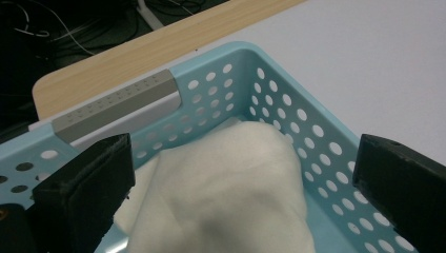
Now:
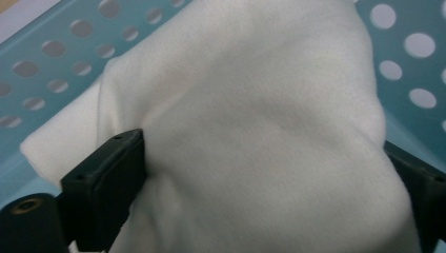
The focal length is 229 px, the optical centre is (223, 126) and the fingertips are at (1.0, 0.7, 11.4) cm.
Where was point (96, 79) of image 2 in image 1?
[157, 152]
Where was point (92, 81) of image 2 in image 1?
[156, 153]
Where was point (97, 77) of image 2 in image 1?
[159, 151]
